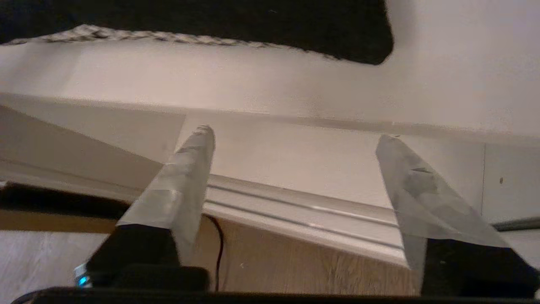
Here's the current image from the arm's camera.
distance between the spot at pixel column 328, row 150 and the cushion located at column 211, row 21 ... 506 mm.
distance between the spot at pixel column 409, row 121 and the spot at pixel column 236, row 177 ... 590 mm.
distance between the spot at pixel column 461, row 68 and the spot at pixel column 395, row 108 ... 43 mm.
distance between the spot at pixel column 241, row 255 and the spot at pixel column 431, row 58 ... 672 mm.
